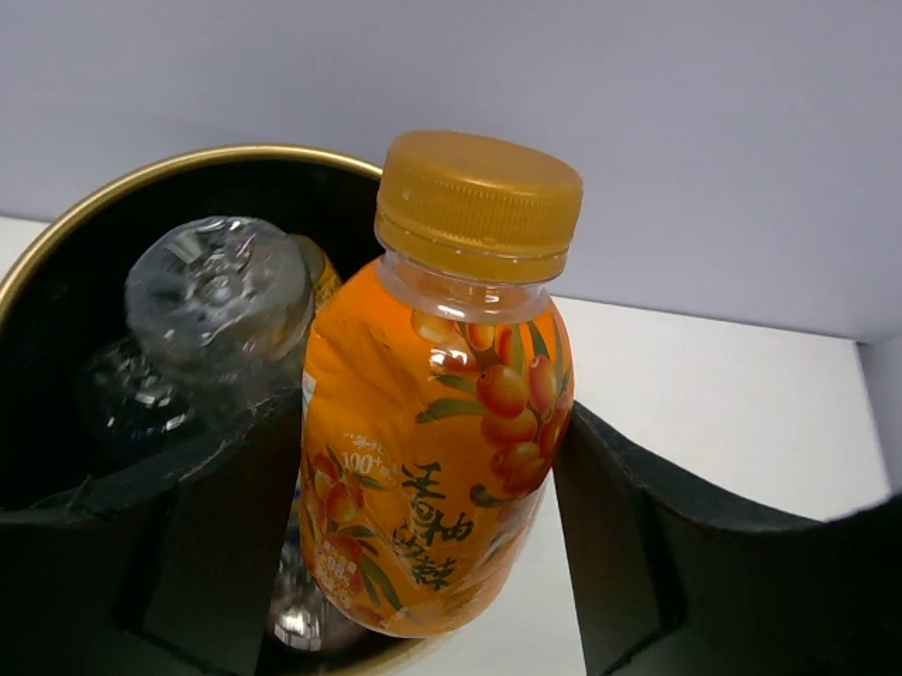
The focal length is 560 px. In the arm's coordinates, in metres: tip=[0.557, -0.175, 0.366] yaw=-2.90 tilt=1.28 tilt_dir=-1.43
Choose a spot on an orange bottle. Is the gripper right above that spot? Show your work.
Orange bottle: at (436, 424)
Where the gripper would land: (428, 405)
Gap right in the picture ≈ -0.010 m
Gap up in the picture ≈ -0.015 m
Picture right, in the arm's axes = (cos(yaw), sin(yaw)) = (cos(-2.90), sin(-2.90)) = (-0.971, -0.239)
Picture up, in the arm's axes = (-sin(yaw), cos(yaw)) = (0.239, -0.971)
Move = gap right * picture right + gap up * picture up = -0.010 * (-0.971, -0.239) + (-0.015) * (0.239, -0.971) = (0.006, 0.017) m
Target = tip + move = (0.557, -0.175) + (0.006, 0.017) = (0.563, -0.158) m
Distance to move = sqrt(0.006^2 + 0.017^2) = 0.018 m
Lined up (within 0.02 m)? 0.018 < 0.02, so yes
